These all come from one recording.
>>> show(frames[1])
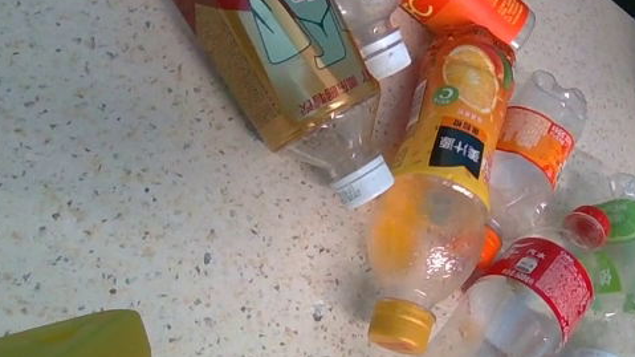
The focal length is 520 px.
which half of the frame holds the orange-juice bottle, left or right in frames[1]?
Right.
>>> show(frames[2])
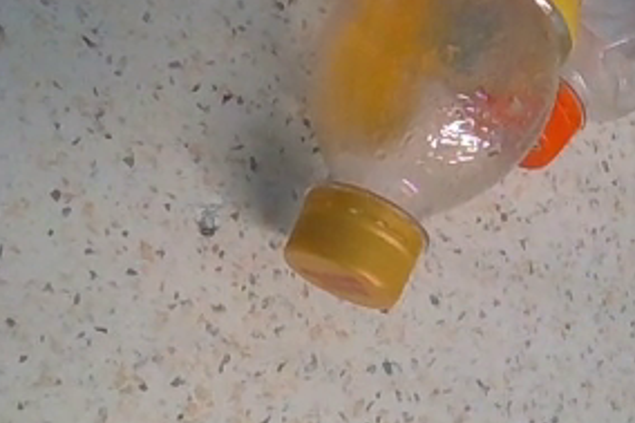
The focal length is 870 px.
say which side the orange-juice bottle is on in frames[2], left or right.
Right.
